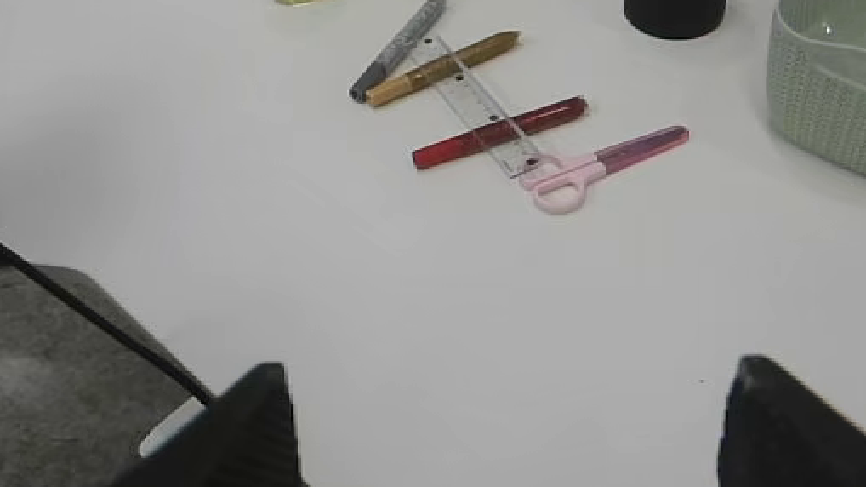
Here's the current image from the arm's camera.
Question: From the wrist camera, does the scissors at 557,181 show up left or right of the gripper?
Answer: That's right.

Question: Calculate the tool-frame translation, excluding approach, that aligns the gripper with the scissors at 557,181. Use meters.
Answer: The gripper should go 0.041 m to the right and 0.136 m down.

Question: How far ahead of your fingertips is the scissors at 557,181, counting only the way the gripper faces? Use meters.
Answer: About 0.401 m.

